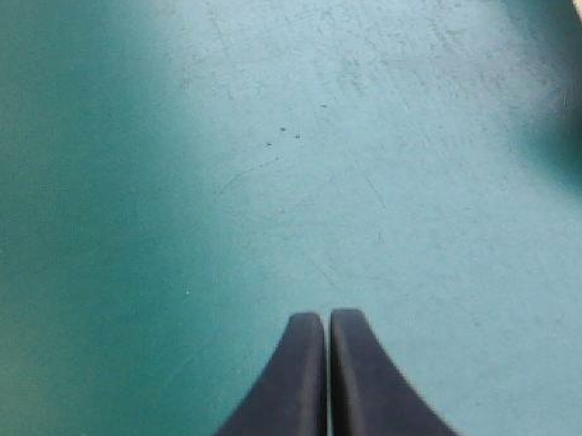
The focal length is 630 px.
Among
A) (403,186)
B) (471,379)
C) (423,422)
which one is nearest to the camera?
(423,422)

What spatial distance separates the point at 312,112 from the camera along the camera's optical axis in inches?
14.42

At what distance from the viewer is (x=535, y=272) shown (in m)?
0.286

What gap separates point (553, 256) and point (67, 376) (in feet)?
0.729

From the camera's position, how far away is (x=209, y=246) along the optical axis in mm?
313

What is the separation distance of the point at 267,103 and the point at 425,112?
0.306 feet

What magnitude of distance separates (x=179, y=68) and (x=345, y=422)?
34.8 cm

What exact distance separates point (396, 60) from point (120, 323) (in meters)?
0.226

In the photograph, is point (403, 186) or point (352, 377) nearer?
point (352, 377)

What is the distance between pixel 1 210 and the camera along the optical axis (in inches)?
13.40

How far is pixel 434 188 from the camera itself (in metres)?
0.322

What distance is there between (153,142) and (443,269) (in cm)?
17.9

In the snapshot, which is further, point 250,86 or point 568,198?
point 250,86

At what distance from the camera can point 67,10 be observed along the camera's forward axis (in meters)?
0.455

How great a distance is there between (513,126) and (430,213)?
0.258 ft

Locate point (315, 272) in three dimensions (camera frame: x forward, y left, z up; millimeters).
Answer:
(298, -12, -26)

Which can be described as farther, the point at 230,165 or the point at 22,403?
the point at 230,165

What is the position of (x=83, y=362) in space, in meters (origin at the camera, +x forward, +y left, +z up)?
(0.281, 0.089, -0.062)

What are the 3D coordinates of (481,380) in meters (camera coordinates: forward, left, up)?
(0.258, -0.078, -0.066)

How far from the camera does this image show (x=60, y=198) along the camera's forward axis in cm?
34.2

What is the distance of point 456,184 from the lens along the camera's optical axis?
323 millimetres

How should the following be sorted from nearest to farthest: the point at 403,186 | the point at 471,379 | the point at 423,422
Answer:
the point at 423,422
the point at 471,379
the point at 403,186

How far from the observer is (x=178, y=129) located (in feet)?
1.205
